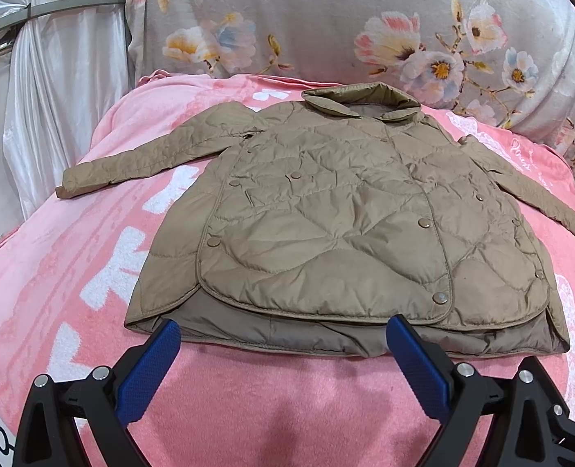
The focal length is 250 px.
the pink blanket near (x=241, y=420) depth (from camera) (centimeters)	14.0
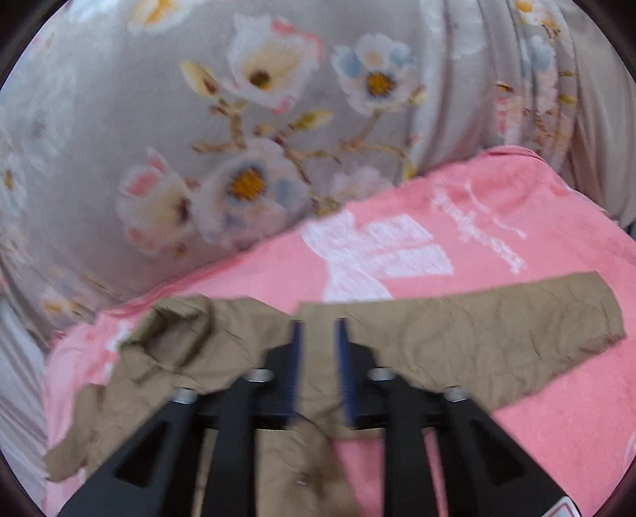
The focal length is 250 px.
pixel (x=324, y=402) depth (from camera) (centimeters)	21.6
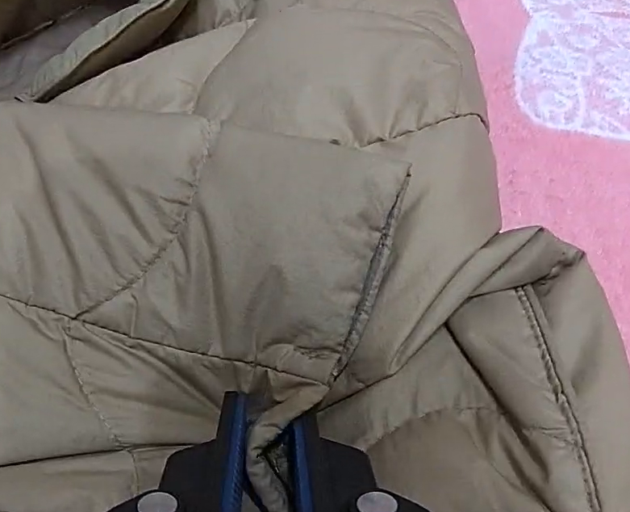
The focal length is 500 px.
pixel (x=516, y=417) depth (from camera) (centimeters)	10.0
